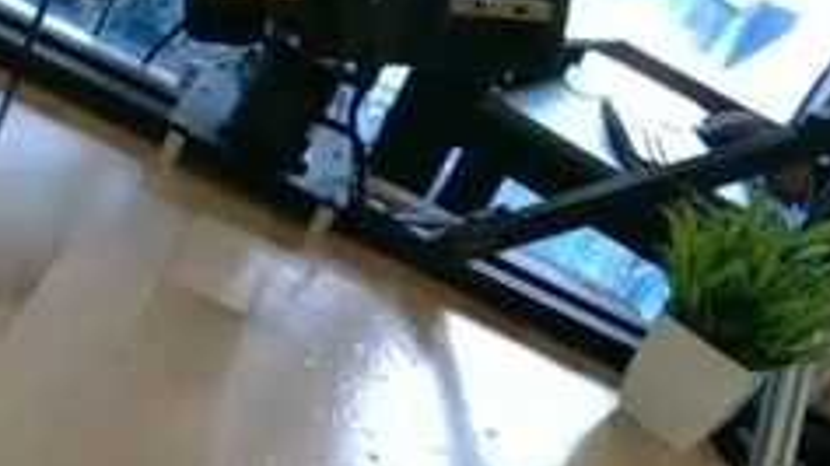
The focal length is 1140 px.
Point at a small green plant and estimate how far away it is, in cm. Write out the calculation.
Pixel: (768, 282)
Endpoints: (763, 204), (763, 369)
Apparent size = 369 - 204 = 165 px
Real size ≈ 9.9 cm
Depth = focal length · real size / apparent size = 1140 · 9.9 / 165 = 68.4 cm
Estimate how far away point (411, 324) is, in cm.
68.6
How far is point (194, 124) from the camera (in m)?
0.745
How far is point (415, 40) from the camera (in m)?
0.549
